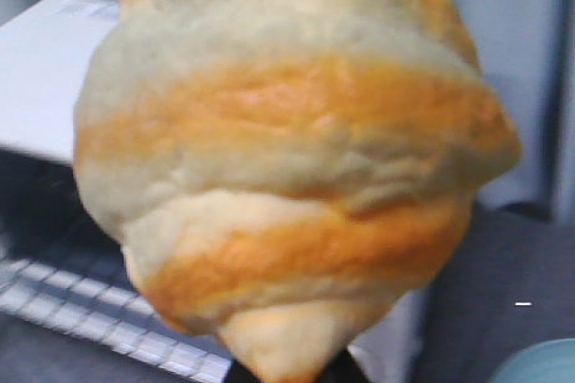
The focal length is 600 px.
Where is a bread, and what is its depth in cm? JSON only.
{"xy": [294, 130], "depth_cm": 9.0}
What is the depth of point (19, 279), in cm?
49.3
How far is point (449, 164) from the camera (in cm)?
10.3
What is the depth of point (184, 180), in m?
0.10
